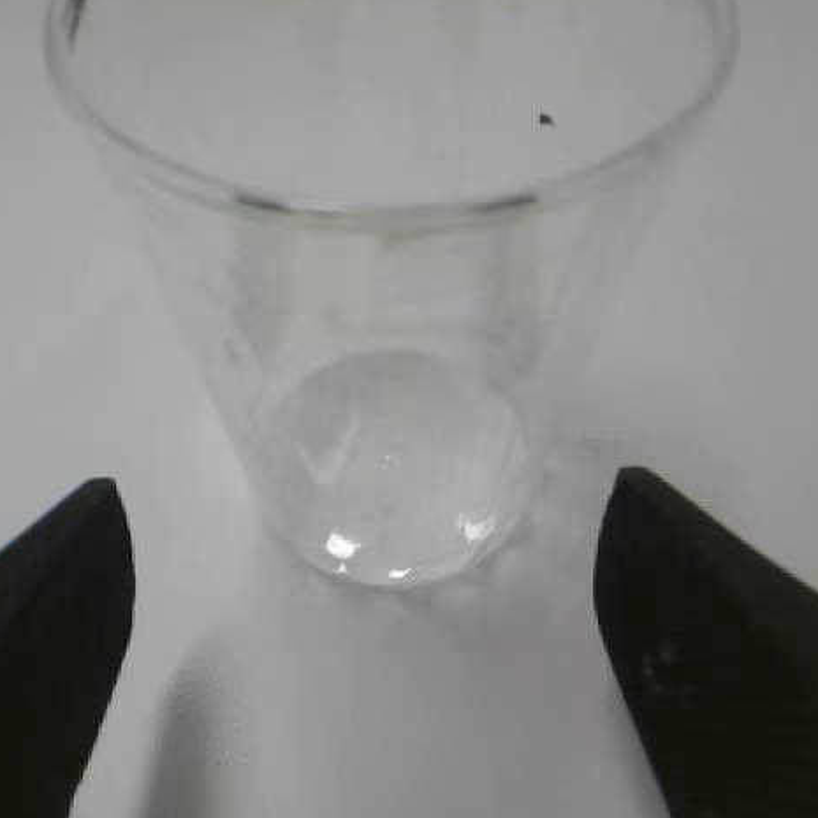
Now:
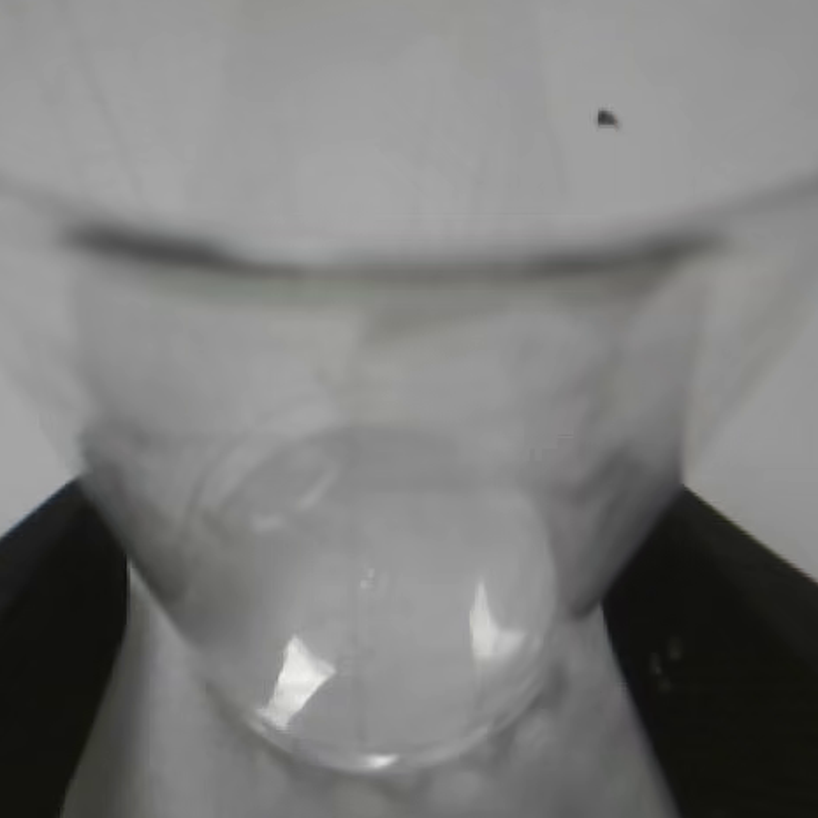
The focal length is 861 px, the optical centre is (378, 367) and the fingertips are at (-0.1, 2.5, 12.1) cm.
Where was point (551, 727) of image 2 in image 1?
[521, 558]
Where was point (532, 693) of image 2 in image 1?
[506, 533]
